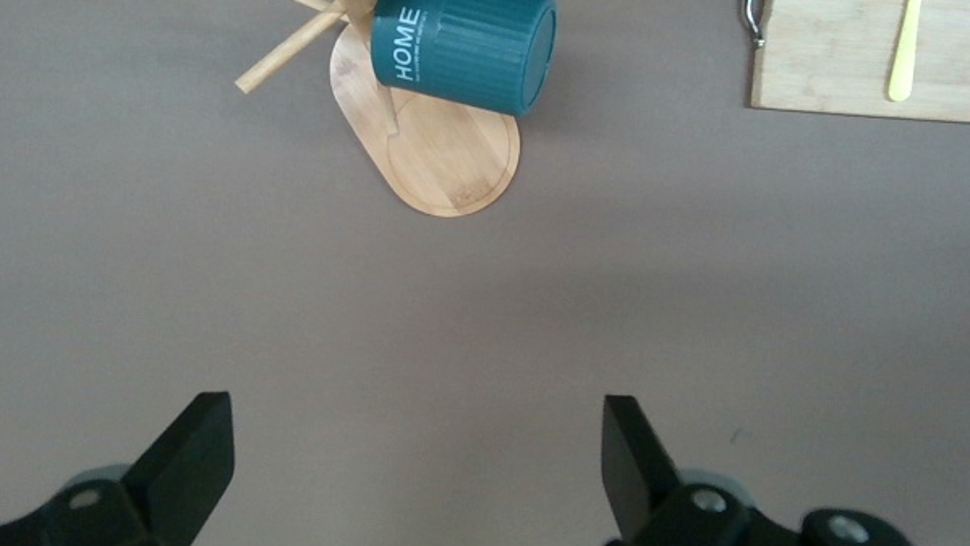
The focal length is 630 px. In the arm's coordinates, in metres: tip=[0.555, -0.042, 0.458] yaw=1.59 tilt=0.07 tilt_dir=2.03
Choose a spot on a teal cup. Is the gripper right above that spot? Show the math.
Teal cup: pixel (460, 38)
Where the gripper would land: (416, 231)
Gap right in the image: about 0.029 m
Gap up in the image: about 0.141 m
Image right, in the arm's axes = (cos(yaw), sin(yaw)) = (cos(1.59), sin(1.59)) = (-0.019, 1.000)
Image up, in the arm's axes = (-sin(yaw), cos(yaw)) = (-1.000, -0.019)
Move = gap right * image right + gap up * image up = 0.029 * (-0.019, 1.000) + 0.141 * (-1.000, -0.019) = (-0.142, 0.026) m
Target = tip + move = (0.555, -0.042) + (-0.142, 0.026) = (0.413, -0.016) m
Length of the move = sqrt((-0.142)^2 + 0.026^2) = 0.144 m
Lined up (within 0.02 m)? 0.144 >= 0.02, so no
